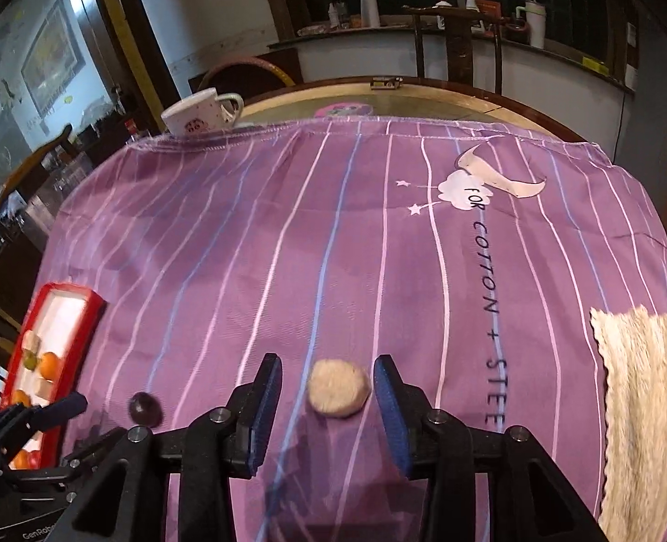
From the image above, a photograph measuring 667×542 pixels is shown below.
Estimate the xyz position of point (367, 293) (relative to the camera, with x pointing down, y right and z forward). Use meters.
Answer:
(0.016, 0.024, 0.200)

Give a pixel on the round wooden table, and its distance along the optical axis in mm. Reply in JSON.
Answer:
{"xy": [468, 94], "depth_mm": 541}

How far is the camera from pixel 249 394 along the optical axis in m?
0.09

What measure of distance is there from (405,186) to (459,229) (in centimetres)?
8.5

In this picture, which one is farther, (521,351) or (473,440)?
(521,351)

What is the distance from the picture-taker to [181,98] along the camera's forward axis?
1.42m

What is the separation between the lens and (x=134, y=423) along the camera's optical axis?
158 mm

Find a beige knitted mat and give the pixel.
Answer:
(644,408)

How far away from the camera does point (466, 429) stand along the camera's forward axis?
0.218 feet

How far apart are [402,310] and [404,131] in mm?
275

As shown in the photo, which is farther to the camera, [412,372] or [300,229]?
[300,229]

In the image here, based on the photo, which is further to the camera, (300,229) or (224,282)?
(300,229)

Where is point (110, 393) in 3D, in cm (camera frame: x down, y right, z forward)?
(10.5, -19.7, 17.5)

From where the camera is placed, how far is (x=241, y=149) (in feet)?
1.27

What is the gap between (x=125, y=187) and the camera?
0.38 meters

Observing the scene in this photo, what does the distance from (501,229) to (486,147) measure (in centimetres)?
13.4

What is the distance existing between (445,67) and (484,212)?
121.3cm

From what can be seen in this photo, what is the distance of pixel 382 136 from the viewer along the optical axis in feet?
1.12

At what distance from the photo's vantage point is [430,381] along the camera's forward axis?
0.15m
